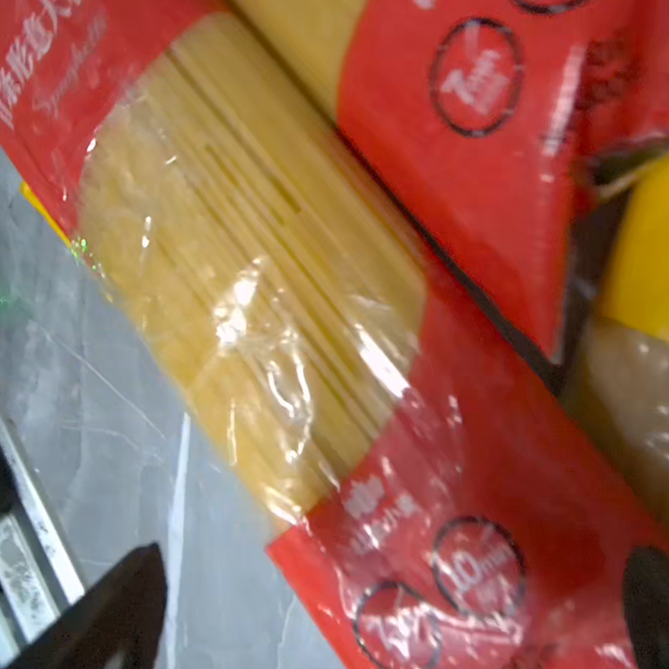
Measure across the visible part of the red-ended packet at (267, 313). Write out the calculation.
Real size ≈ 7.2 cm
Edge pixels: (178, 383), (395, 213)
Apparent size = sqrt((395 - 178)^2 + (383 - 213)^2) = 276 px
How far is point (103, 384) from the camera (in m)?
0.21
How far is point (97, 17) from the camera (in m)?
0.14
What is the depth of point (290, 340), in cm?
12.4
